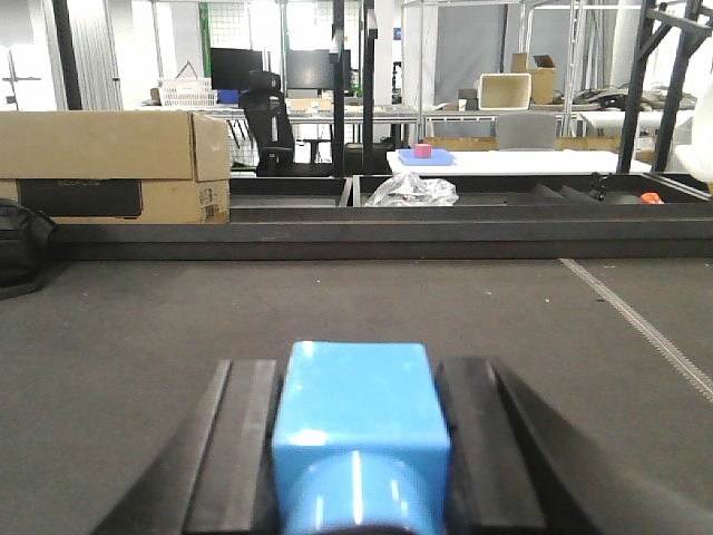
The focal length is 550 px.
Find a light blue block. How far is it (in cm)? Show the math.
Position in the image: (359, 414)
Edge pixels: (272, 438), (449, 438)
Size in the image = 449 - 272 = 177 px
Physical size ~ 2.7 cm
Depth = focal length * physical size / size in the image = 550 * 2.7 / 177 = 8.4 cm
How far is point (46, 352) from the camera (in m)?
0.74
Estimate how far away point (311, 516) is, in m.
0.07
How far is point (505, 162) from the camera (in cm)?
231.8
